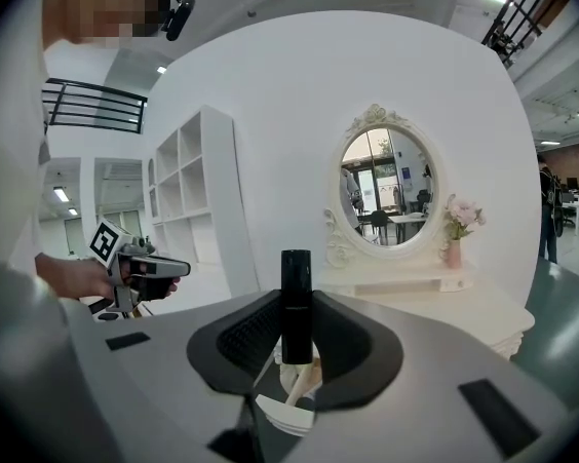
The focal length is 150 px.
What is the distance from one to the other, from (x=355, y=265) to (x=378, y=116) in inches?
27.58

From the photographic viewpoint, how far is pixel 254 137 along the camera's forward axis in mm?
853

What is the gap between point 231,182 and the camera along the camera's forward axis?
90.6 cm

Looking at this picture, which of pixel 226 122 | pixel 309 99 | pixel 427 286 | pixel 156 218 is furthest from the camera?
pixel 156 218

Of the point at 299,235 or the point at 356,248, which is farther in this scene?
the point at 299,235

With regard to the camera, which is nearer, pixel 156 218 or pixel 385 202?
pixel 385 202

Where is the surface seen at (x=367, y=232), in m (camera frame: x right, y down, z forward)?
(0.366, 0.009, 0.689)

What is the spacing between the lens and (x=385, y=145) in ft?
1.879

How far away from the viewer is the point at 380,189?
0.630 m

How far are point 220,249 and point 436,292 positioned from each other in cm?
106.4

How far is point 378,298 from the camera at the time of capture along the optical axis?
599 mm

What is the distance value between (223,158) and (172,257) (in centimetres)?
93.0

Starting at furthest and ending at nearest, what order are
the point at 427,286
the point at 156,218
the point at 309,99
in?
1. the point at 156,218
2. the point at 309,99
3. the point at 427,286

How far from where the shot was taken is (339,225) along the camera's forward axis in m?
0.708

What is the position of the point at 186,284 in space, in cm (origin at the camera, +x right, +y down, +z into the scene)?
(-79.0, 41.8, 106.5)

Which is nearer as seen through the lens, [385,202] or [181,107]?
[385,202]

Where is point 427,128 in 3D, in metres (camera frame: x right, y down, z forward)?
(0.613, -0.448, 0.458)

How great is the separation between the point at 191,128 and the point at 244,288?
111.8cm

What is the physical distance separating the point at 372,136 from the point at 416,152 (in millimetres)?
218

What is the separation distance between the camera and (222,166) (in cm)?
84.4

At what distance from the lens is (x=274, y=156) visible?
0.821 meters

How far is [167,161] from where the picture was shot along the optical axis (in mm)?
1087

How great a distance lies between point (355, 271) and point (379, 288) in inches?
5.37
